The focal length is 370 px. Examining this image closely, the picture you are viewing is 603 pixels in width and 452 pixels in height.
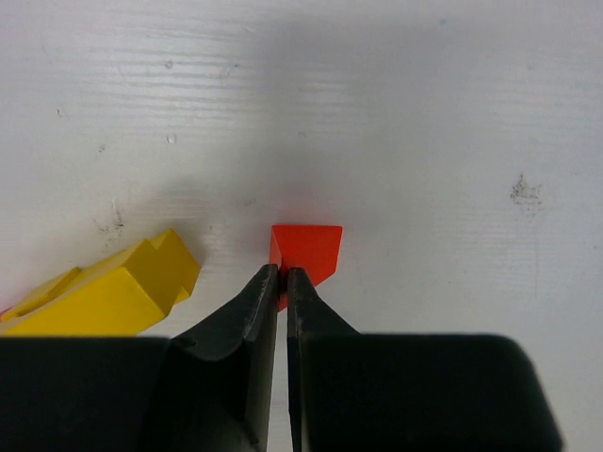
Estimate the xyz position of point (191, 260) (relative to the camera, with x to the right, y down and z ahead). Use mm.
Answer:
(-50, 13, 173)

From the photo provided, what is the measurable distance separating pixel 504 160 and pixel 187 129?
0.473ft

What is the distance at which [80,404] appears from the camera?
0.03 metres

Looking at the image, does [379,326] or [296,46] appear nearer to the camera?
[296,46]

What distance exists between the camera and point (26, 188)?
0.16 m

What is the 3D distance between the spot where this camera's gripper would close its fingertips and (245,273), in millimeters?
38

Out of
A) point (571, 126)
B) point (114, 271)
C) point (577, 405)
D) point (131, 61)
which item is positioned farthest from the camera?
point (577, 405)

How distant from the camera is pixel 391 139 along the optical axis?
0.16 m

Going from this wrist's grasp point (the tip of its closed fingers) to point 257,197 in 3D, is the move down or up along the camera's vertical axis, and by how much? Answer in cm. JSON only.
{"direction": "up", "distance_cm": 3.3}

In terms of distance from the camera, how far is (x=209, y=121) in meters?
0.15

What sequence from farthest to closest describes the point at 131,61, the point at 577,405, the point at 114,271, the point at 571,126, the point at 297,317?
1. the point at 577,405
2. the point at 571,126
3. the point at 131,61
4. the point at 114,271
5. the point at 297,317

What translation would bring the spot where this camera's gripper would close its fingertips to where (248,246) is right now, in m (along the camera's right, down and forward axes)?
(-0.018, -0.010, 0.026)

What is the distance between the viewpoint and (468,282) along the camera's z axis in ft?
0.64

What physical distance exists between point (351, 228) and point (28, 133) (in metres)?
0.14

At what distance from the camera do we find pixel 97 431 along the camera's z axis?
32 mm

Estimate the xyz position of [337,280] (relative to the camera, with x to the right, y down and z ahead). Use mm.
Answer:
(20, 24, 187)

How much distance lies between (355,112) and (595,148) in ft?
0.39

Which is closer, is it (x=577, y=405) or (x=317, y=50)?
(x=317, y=50)

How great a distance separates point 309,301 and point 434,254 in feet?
0.34

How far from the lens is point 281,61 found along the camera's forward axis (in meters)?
0.15

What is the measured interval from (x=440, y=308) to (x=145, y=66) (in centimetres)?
18.2

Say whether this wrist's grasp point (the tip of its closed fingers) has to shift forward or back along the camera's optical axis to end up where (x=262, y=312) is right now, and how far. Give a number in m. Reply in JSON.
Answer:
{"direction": "back", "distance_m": 0.048}

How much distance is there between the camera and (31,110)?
0.15 m

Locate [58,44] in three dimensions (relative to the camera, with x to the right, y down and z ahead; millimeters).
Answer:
(-91, -72, 139)

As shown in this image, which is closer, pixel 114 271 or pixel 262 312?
pixel 262 312

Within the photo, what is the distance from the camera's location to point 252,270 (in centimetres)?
18.1
